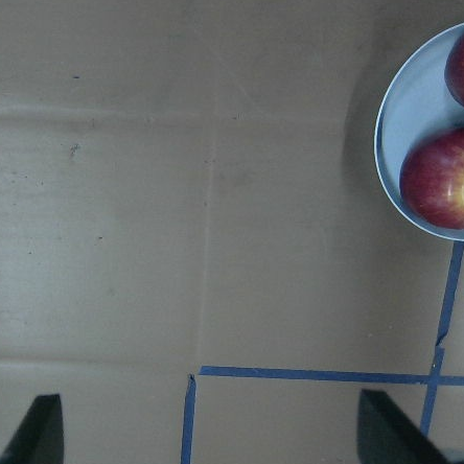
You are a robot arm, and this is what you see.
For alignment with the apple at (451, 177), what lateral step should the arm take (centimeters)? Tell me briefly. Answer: From here, 19.4 centimetres right.
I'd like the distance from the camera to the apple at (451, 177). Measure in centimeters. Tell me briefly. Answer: 35.9 centimetres, roughly.
